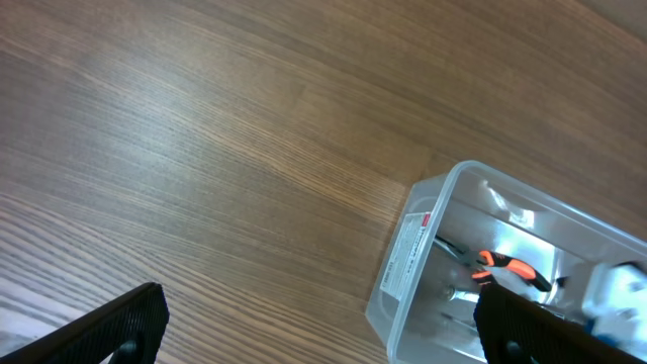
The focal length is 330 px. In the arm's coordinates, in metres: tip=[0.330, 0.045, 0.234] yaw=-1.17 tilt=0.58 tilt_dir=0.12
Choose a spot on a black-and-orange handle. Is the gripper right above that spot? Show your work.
Black-and-orange handle: at (495, 259)
Going straight down, the gripper lands at: (280, 238)
Gap right in the picture ≈ 0.240 m
Gap up in the picture ≈ -0.023 m
Picture right, in the arm's axes = (cos(yaw), sin(yaw)) = (cos(-1.17), sin(-1.17)) = (0.390, -0.921)
Picture up, in the arm's axes = (-sin(yaw), cos(yaw)) = (0.921, 0.390)
Move = gap right × picture right + gap up × picture up = 0.240 × (0.390, -0.921) + (-0.023) × (0.921, 0.390) = (0.072, -0.230) m
Target = tip + move = (0.330, 0.045) + (0.072, -0.230) = (0.402, -0.185) m
Distance to move = √(0.072² + (-0.230)²) = 0.241 m
Lined up (within 0.02 m)? 0.241 ≥ 0.02, so no
